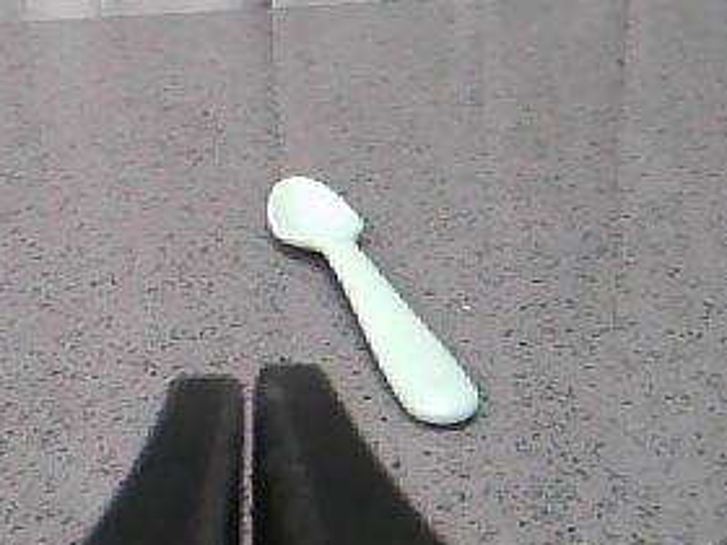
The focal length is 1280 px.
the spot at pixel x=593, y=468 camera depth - 353 mm.
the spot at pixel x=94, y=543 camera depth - 88 mm.
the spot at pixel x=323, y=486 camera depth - 98 mm.
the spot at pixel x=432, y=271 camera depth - 458 mm.
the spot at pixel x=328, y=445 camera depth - 104 mm.
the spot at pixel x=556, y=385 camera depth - 391 mm.
